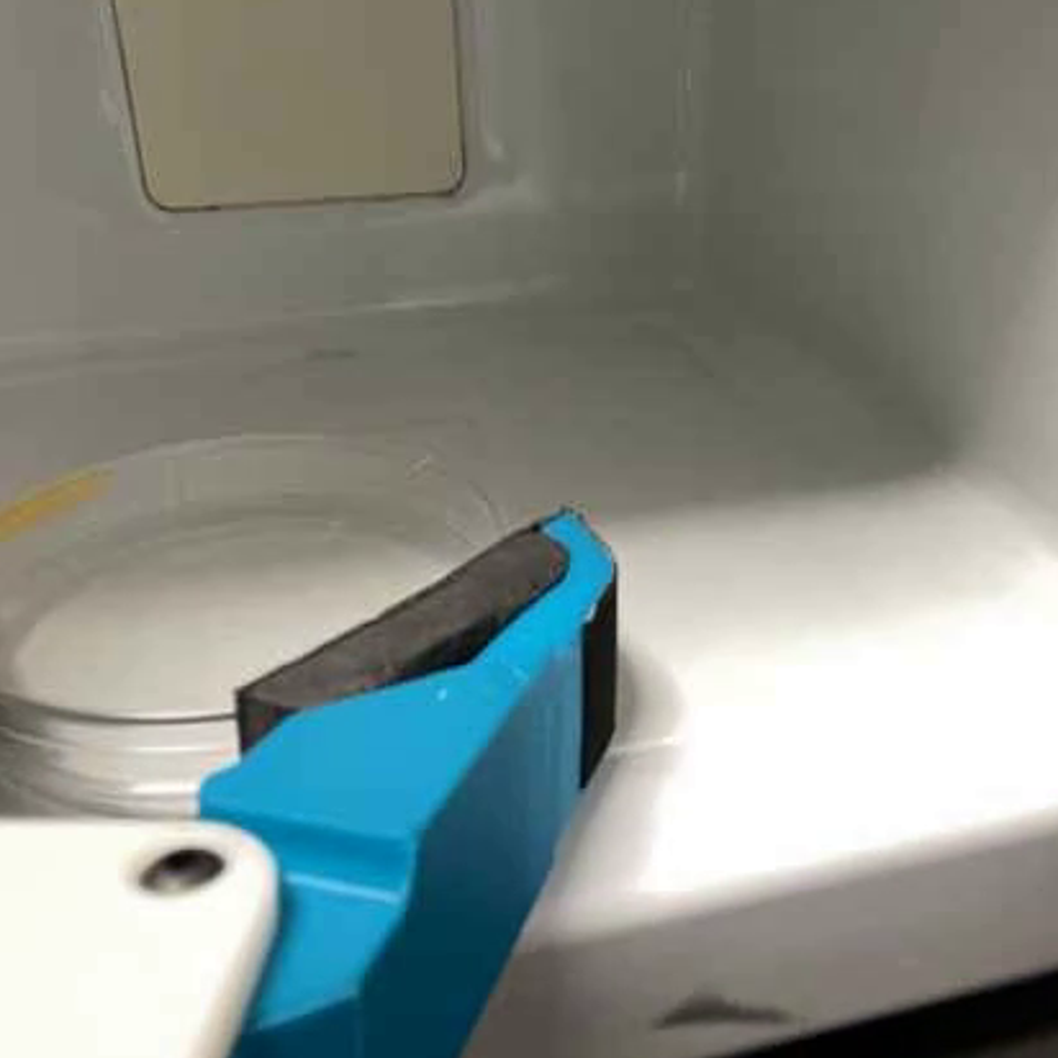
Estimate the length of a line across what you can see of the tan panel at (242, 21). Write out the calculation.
True size ≈ 10.1 cm
Edge pixels: (117, 29), (455, 9)
Size in pixels = √((455 − 117)² + (29 − 9)²) = 339 px
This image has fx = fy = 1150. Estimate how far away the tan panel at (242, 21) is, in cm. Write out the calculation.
Distance = focal length × true size ÷ size in pixels = 1150 × 10.1 ÷ 339 = 34.3 cm
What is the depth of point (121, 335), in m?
0.37
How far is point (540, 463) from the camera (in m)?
0.28
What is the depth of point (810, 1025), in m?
0.17
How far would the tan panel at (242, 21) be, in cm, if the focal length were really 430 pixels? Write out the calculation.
Distance = focal length × true size ÷ size in pixels = 430 × 10.1 ÷ 339 = 12.8 cm
